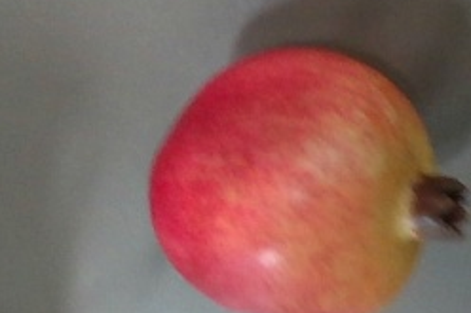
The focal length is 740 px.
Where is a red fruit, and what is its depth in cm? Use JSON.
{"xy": [301, 188], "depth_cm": 17.0}
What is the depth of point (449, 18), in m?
0.208
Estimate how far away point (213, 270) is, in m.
0.180
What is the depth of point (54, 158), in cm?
26.6
